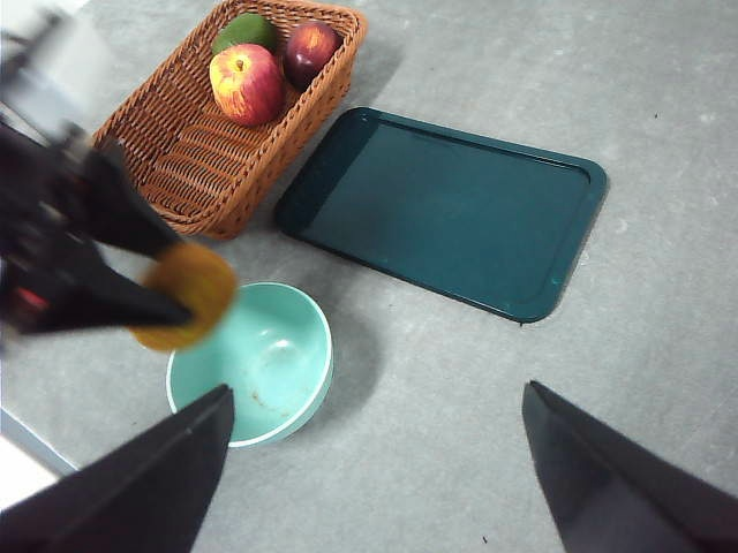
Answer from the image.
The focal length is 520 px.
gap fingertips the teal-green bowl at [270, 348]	31.7 centimetres
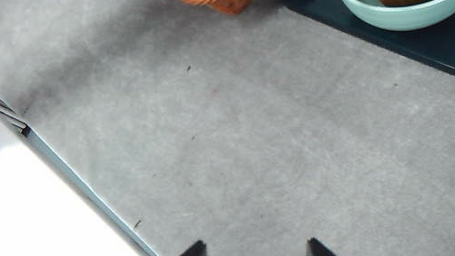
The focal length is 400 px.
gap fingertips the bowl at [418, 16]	23.2 centimetres
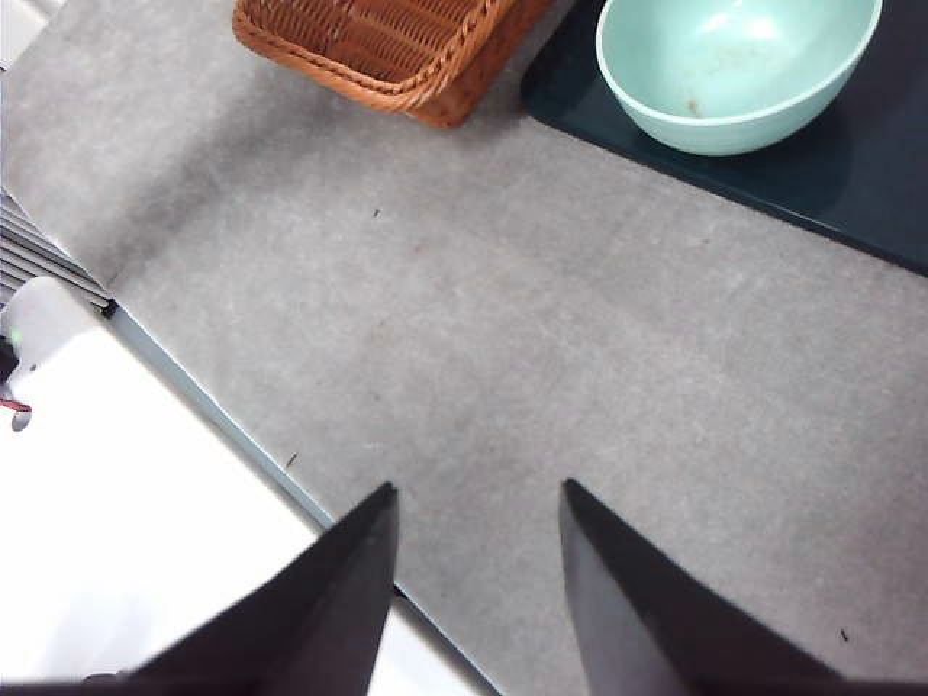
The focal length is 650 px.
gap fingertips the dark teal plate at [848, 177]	27.4 centimetres
